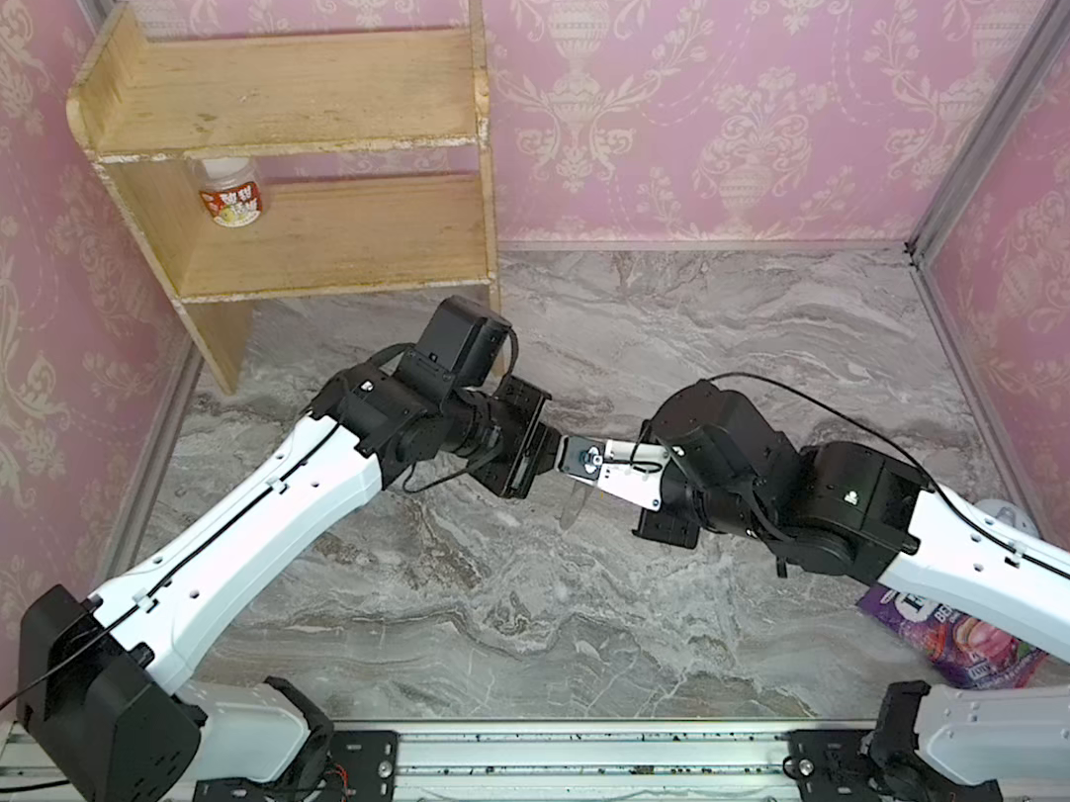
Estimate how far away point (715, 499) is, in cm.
55.2
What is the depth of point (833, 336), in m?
1.115
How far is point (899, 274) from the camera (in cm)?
120.3
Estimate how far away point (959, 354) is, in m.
1.151
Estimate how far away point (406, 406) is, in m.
0.526
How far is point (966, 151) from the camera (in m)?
1.108
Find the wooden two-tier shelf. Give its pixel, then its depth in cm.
(312, 164), 115.7 cm
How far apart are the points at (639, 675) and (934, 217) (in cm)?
87.1
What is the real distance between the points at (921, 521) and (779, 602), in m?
0.451
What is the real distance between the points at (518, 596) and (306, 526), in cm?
44.6
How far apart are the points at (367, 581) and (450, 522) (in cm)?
12.0
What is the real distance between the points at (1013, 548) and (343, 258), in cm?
74.9
